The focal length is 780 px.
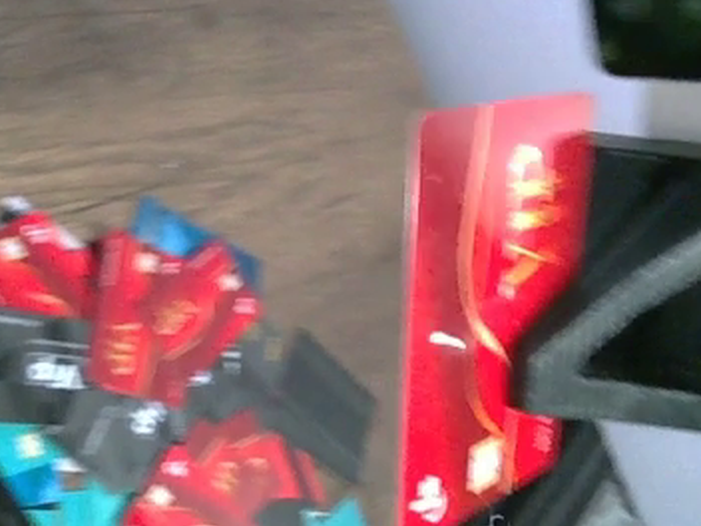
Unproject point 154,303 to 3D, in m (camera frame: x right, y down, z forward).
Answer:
(-0.108, 0.023, 0.420)

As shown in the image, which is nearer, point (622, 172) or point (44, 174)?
point (622, 172)

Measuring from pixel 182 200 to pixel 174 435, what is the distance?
0.479ft

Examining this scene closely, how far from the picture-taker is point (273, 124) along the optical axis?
560 mm

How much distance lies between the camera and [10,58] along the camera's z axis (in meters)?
0.406

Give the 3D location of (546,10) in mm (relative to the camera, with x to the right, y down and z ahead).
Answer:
(171, -222, 723)

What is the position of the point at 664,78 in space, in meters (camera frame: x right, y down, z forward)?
(0.079, -0.047, 0.210)

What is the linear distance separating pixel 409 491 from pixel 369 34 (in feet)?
1.961

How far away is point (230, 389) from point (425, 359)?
31.9 centimetres

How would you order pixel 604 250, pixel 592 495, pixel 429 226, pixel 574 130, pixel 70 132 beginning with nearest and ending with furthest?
pixel 429 226 → pixel 574 130 → pixel 604 250 → pixel 70 132 → pixel 592 495

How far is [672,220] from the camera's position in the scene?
0.184 m

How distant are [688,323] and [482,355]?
2.80 inches

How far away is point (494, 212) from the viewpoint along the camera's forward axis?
0.149 metres

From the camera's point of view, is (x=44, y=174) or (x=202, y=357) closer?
(x=44, y=174)

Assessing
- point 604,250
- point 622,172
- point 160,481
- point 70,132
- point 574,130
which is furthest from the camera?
point 70,132

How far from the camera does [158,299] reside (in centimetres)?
42.2

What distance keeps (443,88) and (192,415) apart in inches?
19.12

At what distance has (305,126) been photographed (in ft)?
1.925

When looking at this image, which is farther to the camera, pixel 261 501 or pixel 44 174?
pixel 261 501

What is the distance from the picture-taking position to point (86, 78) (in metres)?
0.441

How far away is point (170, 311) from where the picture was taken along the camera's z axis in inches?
16.76

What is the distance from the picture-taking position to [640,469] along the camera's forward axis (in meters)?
0.805
